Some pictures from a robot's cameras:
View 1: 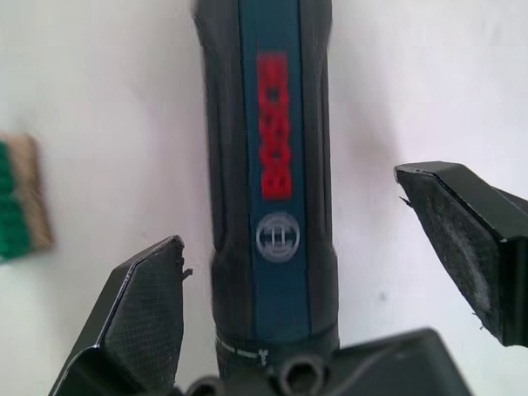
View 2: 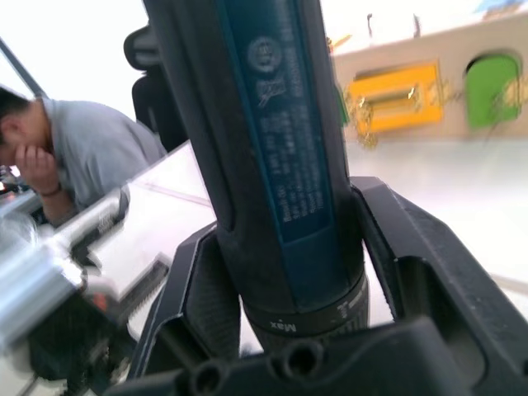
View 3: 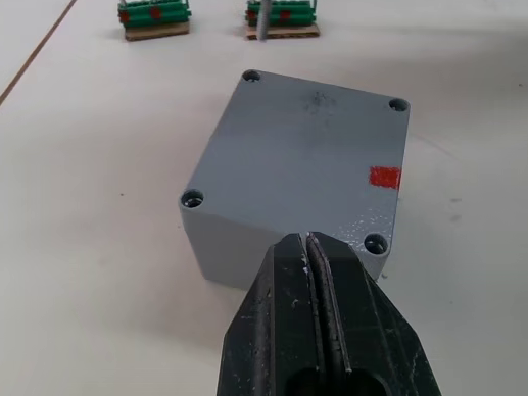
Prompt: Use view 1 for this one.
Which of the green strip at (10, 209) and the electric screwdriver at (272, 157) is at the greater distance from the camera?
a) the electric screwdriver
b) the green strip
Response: b)

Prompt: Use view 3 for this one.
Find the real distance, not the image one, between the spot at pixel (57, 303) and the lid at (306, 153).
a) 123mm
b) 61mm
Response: a)

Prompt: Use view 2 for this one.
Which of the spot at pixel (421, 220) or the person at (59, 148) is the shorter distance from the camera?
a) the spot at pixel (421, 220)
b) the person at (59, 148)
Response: a)

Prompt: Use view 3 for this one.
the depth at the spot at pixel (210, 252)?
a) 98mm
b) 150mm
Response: b)

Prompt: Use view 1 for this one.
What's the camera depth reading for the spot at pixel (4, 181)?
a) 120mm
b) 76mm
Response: a)

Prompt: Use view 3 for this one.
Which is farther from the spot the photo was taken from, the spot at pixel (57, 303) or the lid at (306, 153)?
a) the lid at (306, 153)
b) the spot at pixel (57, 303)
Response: b)

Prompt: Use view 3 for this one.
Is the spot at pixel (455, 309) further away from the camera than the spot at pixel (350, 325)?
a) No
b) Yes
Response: b)

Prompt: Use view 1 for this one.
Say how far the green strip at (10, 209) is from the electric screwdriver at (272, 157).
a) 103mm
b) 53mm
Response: a)

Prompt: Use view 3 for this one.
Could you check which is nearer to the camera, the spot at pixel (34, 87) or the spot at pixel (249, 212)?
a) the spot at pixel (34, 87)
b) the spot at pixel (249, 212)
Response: b)

